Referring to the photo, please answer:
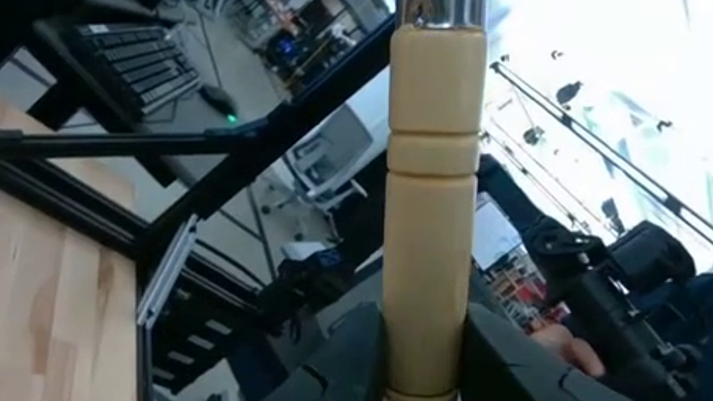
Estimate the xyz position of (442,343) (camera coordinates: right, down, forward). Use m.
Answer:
(0.016, 0.027, 0.094)

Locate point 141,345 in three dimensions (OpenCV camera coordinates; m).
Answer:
(-0.252, 0.171, 0.592)

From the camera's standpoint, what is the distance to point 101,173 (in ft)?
2.42

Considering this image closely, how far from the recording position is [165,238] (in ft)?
2.25

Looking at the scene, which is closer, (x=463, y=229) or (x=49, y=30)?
(x=463, y=229)

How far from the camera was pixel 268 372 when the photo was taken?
4.514ft

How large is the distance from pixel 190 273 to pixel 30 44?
434mm

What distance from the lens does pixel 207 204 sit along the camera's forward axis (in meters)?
0.67

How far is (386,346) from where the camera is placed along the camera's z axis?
0.313 feet

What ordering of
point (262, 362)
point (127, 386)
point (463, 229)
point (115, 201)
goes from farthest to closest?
point (262, 362), point (115, 201), point (127, 386), point (463, 229)

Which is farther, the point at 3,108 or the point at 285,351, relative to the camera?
the point at 285,351

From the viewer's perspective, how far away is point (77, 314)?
54.5 cm

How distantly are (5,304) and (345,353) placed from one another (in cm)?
52.6

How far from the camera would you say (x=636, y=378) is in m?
0.30

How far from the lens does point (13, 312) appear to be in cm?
48.2

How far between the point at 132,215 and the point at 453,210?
0.70 metres

